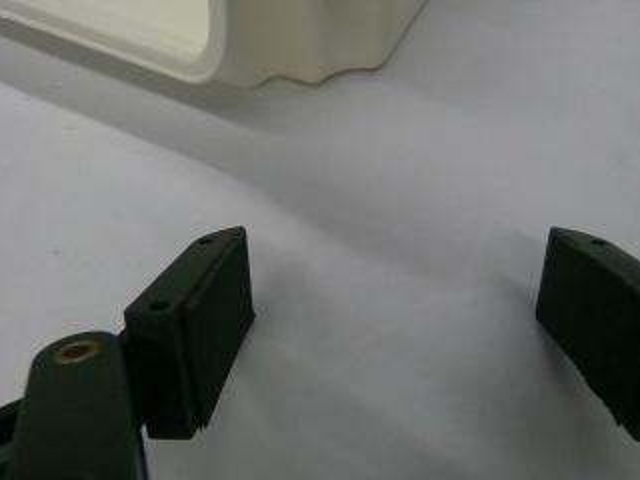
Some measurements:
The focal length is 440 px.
Prompt: The surface at (469, 101) or the surface at (325, 455): which one is farther away from the camera? Answer in a sentence.
Response: The surface at (469, 101) is the more distant one.

Prompt: I'd like the distance from the camera to the surface at (531, 263). Report lengths in cm. Tell me briefly.
Response: Looks like 10.8 cm.

Prompt: Find the distance between the surface at (331, 397) and the camera. Report lengths in cm. Answer in a sentence.
Response: The camera is 9.8 cm from the surface at (331, 397).

